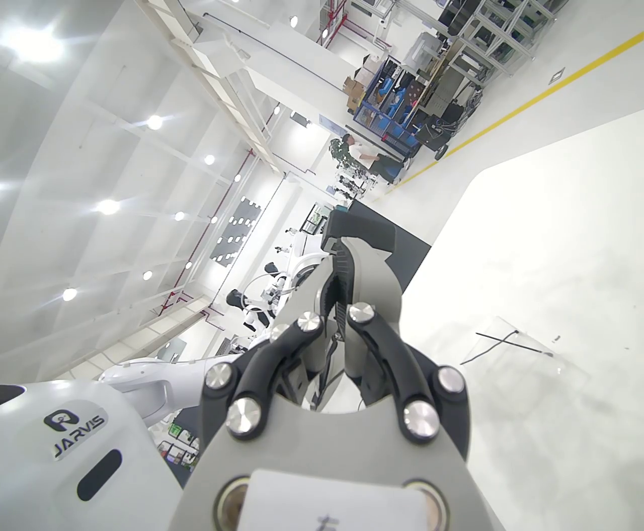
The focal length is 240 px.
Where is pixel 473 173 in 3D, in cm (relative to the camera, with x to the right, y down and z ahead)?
(135.2, -77.4, 237.0)

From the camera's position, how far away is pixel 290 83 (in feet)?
11.760

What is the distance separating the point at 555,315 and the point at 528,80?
311.4 centimetres

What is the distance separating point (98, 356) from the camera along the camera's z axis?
4.037 metres

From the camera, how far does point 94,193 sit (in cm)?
283.2

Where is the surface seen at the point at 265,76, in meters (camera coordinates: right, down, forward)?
(-1.059, -2.641, 3.500)

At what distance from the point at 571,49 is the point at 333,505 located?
3146 mm

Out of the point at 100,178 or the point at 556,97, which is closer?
the point at 556,97

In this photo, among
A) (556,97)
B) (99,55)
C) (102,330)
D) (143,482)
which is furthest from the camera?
(102,330)

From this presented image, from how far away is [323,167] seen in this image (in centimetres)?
601.7

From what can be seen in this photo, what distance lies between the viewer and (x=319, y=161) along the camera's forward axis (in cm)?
600.0

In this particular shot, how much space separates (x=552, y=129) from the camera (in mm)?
1592

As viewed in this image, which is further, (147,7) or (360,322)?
(147,7)

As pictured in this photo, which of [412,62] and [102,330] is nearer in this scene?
[412,62]

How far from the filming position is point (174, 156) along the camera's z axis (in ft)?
12.323

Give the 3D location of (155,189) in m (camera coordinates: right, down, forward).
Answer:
(-2.962, -1.025, 3.754)

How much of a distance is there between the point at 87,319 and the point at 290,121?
5.826m

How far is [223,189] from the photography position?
573.4cm

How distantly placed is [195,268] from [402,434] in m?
6.941

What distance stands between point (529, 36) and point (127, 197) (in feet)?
18.595

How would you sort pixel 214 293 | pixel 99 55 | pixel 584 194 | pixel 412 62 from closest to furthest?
pixel 584 194, pixel 99 55, pixel 412 62, pixel 214 293

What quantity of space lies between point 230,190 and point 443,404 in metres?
6.713

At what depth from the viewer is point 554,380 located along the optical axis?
27.3cm
